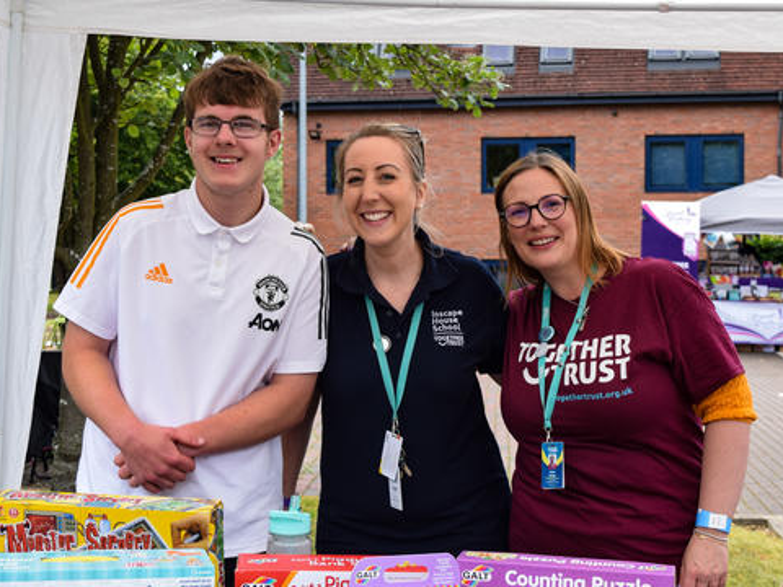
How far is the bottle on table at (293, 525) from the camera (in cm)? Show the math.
Endpoints: (294, 495), (294, 554)
Actual size ~ 10.2 cm
Apparent size = 554 - 495 = 59 px
Focal length ~ 800 px
Depth = focal length * actual size / apparent size = 800 * 10.2 / 59 = 138.3 cm
